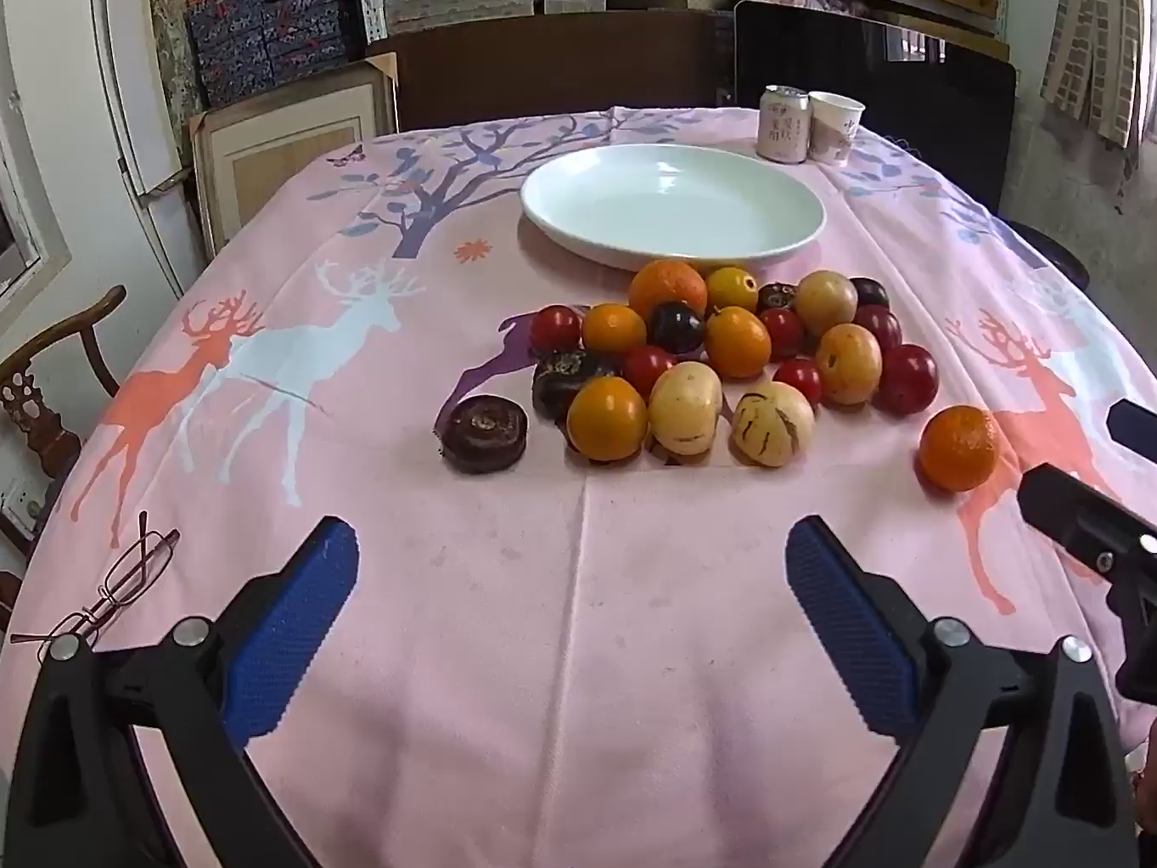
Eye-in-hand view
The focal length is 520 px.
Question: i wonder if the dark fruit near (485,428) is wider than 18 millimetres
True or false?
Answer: true

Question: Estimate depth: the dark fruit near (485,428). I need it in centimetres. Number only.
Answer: 24.3

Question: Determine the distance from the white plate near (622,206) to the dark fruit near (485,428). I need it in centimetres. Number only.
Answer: 28.0

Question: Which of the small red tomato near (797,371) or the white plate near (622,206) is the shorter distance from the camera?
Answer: small red tomato

